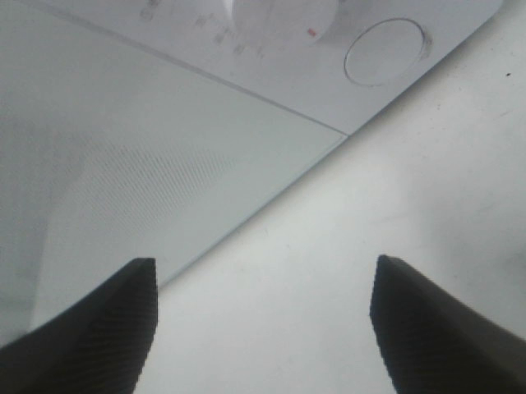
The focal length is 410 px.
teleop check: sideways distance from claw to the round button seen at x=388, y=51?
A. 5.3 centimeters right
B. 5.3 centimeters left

A

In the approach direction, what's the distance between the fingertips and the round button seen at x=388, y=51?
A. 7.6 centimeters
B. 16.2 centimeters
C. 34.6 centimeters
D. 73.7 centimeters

A

